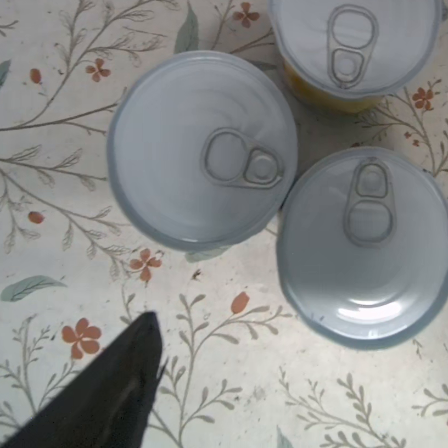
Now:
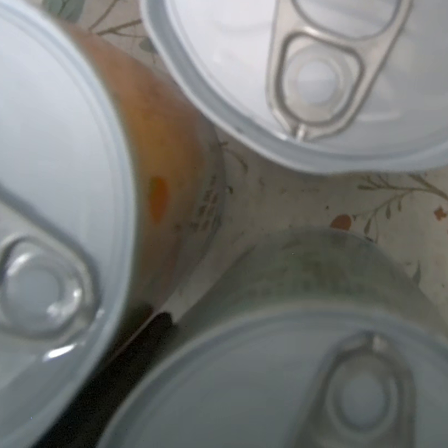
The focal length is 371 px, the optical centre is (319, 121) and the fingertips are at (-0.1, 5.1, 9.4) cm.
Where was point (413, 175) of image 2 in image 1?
[390, 115]
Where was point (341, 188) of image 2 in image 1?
[352, 129]
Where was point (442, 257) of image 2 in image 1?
[411, 157]
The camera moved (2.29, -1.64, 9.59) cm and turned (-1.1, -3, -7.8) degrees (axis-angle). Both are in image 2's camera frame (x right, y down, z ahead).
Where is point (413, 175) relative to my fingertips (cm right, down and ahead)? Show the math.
In image 1: (390, 115)
Lens distortion: small, but non-square pixels can throw off triangulation
Estimated depth ≈ 11.9 cm
Right of the camera = (x − centre x) × depth / focal length = (413 − 319) × 11.9 / 371 = 3.0 cm
Down from the camera = (y − centre y) × depth / focal length = (175 − 121) × 11.9 / 371 = 1.7 cm
From the fingertips = (right, down, depth) − fingertips = (3.0, 1.7, 11.9) − (-0.1, 5.1, 9.4) = (3.1, -3.4, 2.5) cm
Between the fingers? no
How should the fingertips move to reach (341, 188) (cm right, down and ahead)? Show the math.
In image 1: (352, 129)
Lens distortion: small
Corrected for the turn = (352, 129) rotated by (1.1, 3, 7.8) degrees = (371, 128)
Shift in y = 128 − 188 = -60 px
Pixels from centre = 128 − 121 = 7 px
Depth = (focal length × move down − pixels from centre × move ahead) / shift = (371 × (-1.64) − 7 × 9.59) / (-60) = (-608.44 − 67.13) / (-60) = -675.57 / (-60) = 11.3 cm
Right of the camera = (x − centre x) × depth / focal length = (341 − 319) × 11.3 / 371 = 0.7 cm
Down from the camera = (y − centre y) × depth / focal length = (188 − 121) × 11.3 / 371 = 2.0 cm
From the fingertips = (right, down, depth) − fingertips = (0.7, 2.0, 11.3) − (-0.1, 5.1, 9.4) = (0.8, -3.1, 1.9) cm
Between the fingers? no
